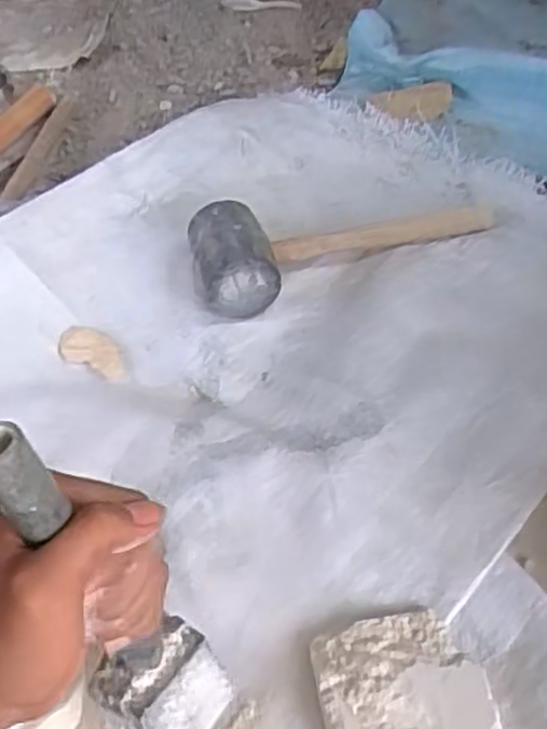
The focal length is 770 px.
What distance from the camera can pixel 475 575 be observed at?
516 mm

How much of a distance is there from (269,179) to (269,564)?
0.419 meters

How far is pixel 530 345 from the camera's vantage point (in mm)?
648

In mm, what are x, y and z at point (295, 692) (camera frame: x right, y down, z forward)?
(13, 204, 488)

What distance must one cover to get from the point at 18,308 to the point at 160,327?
130 mm

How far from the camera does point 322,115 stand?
2.791 ft

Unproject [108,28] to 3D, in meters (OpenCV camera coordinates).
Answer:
(-0.230, -0.468, 1.053)

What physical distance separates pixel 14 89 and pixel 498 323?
2.110 ft

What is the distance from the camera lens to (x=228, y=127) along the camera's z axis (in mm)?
823

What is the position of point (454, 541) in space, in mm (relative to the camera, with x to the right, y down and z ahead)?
(124, 120, 533)

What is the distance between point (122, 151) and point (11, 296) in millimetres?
198

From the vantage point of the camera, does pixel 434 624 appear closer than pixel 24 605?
No

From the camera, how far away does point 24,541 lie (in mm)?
300

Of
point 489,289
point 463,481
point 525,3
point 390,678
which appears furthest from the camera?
point 525,3

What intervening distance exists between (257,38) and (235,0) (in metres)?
0.122

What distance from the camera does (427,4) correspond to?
42.35 inches

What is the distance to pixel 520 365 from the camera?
635 millimetres

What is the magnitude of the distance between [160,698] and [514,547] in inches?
10.69

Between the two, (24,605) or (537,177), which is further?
(537,177)

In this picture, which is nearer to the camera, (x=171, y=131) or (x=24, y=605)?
(x=24, y=605)

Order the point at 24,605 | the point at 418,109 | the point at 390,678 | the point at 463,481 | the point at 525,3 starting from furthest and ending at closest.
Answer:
1. the point at 525,3
2. the point at 418,109
3. the point at 463,481
4. the point at 390,678
5. the point at 24,605

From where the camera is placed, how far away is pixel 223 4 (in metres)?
1.087

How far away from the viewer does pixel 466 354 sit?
0.644m
